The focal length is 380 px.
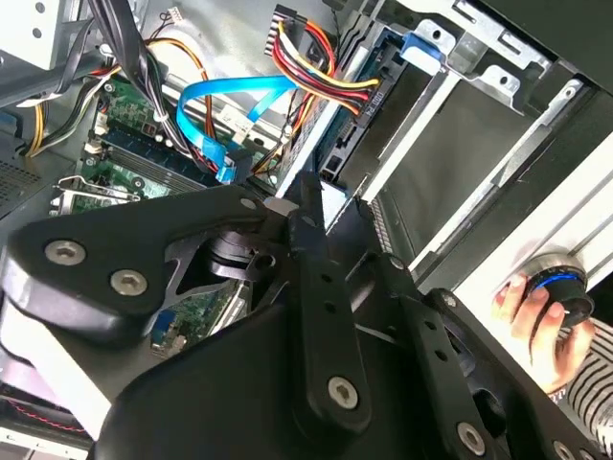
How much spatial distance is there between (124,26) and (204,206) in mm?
140

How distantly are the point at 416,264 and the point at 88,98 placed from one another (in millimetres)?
279

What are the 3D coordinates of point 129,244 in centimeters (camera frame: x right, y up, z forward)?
(-3.5, -0.3, 7.6)

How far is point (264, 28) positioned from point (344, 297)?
0.269 metres

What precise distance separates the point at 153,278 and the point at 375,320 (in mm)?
62

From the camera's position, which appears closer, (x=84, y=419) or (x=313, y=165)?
(x=84, y=419)

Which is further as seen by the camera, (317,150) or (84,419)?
(317,150)

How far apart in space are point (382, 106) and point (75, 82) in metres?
0.267

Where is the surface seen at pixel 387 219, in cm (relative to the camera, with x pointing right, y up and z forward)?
(6.5, 0.7, 29.7)

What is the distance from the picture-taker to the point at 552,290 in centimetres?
38.0

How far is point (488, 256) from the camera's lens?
0.624ft

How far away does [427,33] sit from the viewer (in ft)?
0.494

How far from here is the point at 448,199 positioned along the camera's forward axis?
240mm

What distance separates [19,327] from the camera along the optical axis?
66mm

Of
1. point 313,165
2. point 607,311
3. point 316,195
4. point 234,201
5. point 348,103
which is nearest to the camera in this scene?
point 234,201

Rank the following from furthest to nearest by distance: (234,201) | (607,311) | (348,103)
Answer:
(607,311) > (348,103) > (234,201)

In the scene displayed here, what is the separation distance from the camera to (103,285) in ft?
0.214

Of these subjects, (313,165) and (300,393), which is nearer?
(300,393)

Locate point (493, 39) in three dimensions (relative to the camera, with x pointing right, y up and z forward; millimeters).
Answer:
(72, 71, 143)

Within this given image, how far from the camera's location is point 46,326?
0.063 metres

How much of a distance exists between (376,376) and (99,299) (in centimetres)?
5.5

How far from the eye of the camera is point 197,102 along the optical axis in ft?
1.035

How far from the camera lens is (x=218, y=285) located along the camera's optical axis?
10.5 centimetres
